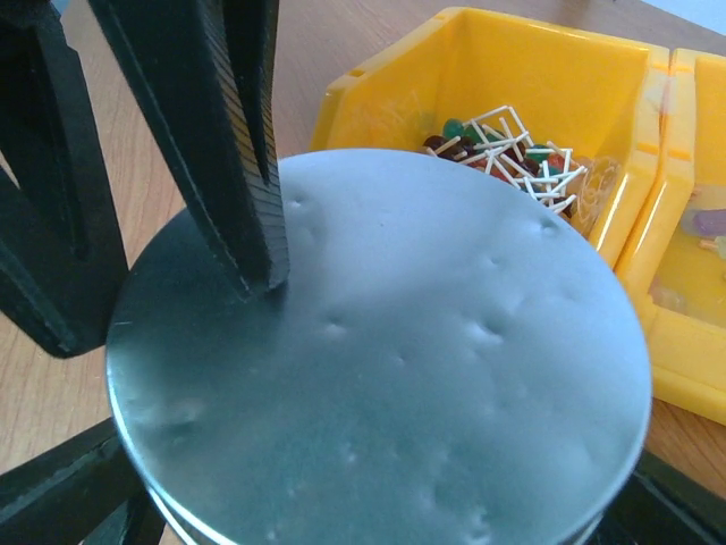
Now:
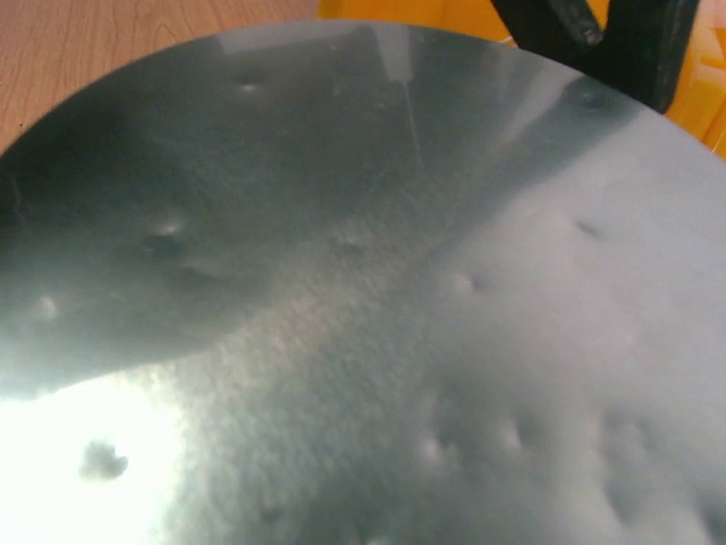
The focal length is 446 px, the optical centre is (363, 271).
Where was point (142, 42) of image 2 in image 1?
hidden
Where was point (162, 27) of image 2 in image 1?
hidden
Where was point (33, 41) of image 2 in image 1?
hidden
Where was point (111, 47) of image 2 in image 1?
hidden
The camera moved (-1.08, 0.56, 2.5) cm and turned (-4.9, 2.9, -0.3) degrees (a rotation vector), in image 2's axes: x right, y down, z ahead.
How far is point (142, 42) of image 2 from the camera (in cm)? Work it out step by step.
Same point in image 1: hidden, so can't triangulate
Depth by eye ≈ 26.6 cm
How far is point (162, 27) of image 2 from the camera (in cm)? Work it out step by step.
Same point in image 1: hidden, so can't triangulate
Depth by eye ≈ 28.0 cm
